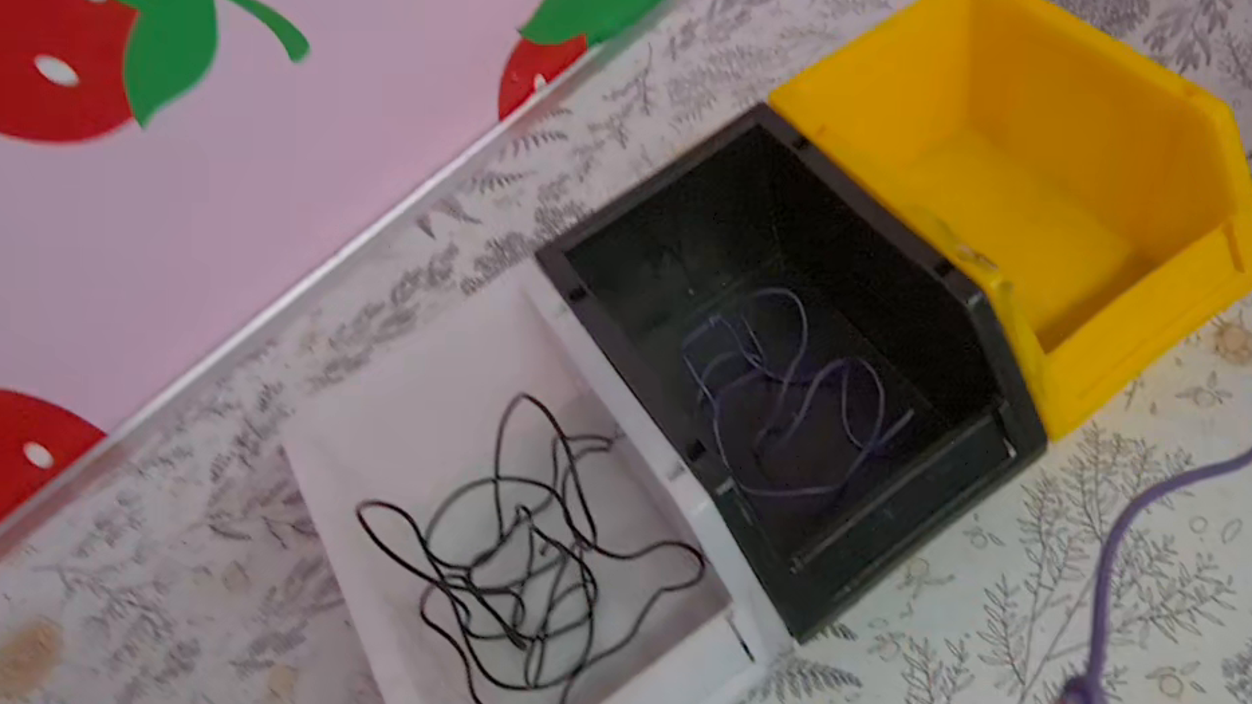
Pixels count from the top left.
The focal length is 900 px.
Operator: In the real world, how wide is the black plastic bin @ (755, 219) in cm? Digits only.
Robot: 11.8
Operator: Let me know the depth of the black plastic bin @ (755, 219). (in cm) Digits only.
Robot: 42.2
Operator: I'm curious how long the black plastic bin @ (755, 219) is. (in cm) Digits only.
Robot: 18.2
